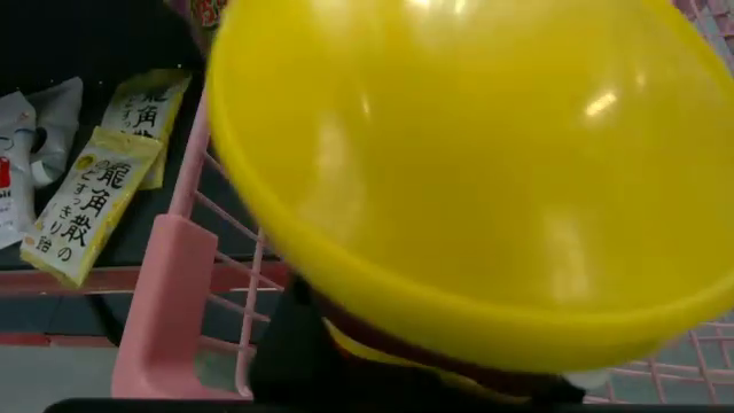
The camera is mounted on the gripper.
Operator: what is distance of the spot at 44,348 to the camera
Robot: 1007 mm
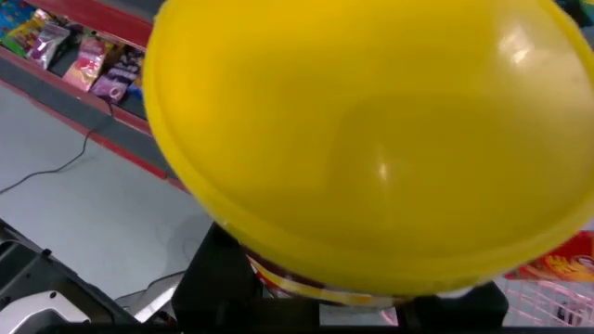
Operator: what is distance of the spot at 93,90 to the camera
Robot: 863 mm
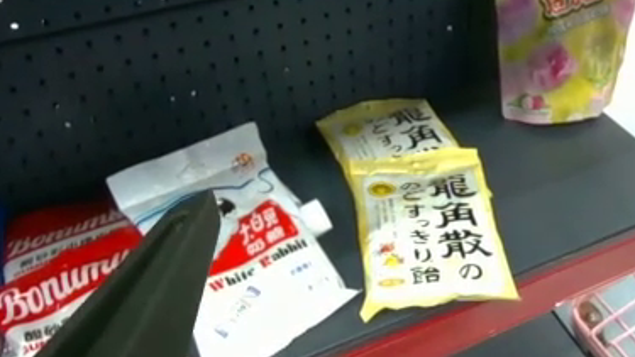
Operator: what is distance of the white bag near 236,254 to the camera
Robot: 475 mm
